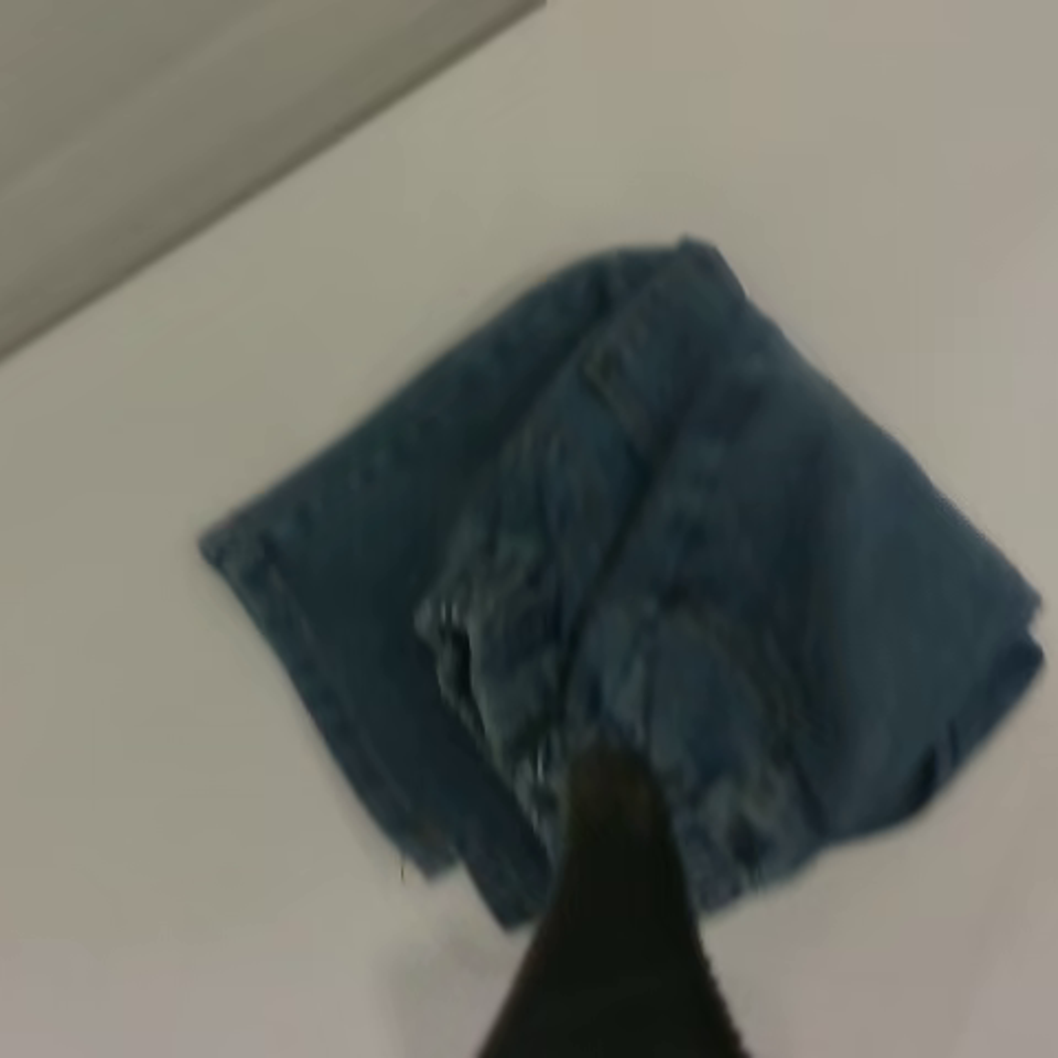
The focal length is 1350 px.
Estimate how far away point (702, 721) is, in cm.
52.8
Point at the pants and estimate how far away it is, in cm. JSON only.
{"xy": [646, 571], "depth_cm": 56.4}
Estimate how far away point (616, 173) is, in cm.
67.2
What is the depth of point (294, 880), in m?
0.574
